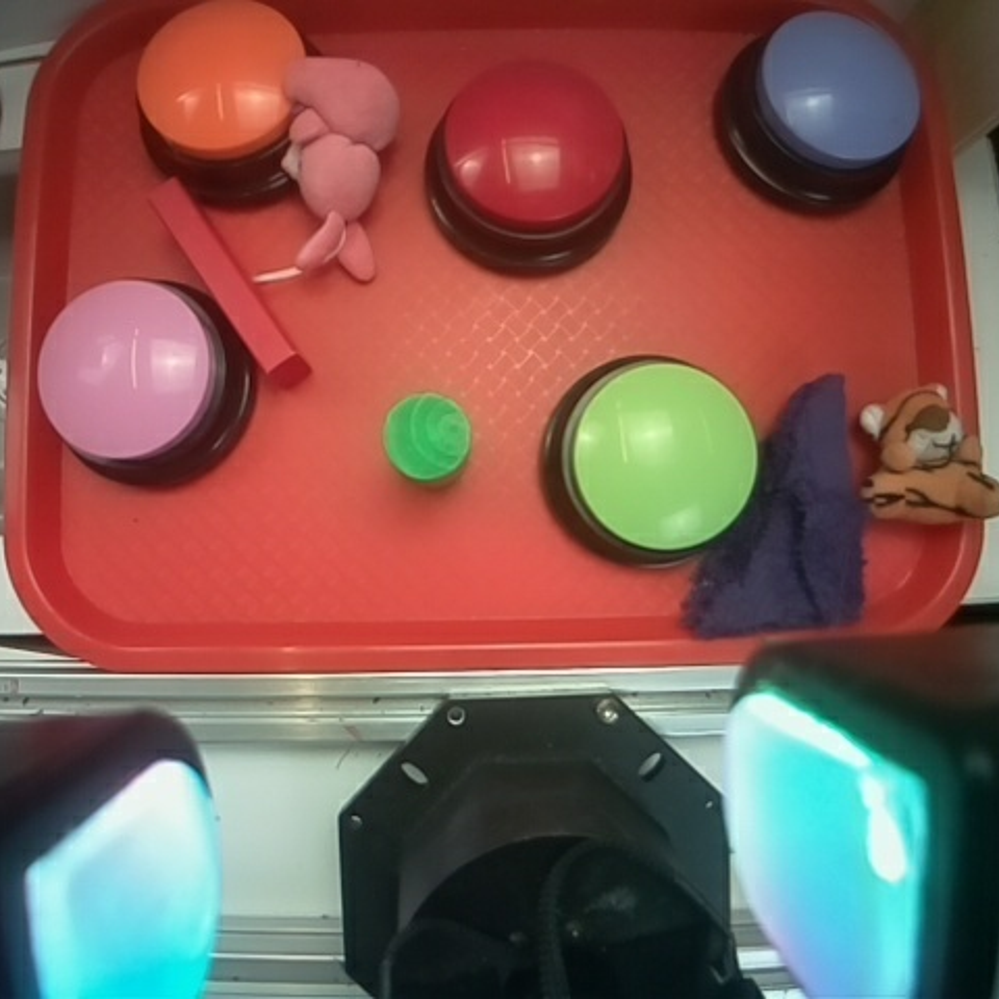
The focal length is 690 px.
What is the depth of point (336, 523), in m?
0.29
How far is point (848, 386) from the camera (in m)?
0.29
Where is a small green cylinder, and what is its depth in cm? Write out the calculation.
Location: (427, 440)
Endpoints: (427, 394), (427, 483)
Apparent size = 483 - 394 = 89 px
Physical size: about 3.1 cm
Depth = focal length * physical size / apparent size = 690 * 3.1 / 89 = 24.0 cm
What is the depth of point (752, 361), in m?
0.29
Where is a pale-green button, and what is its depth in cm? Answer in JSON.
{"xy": [662, 458], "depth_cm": 25.6}
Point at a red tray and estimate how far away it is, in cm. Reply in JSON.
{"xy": [467, 592], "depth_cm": 29.1}
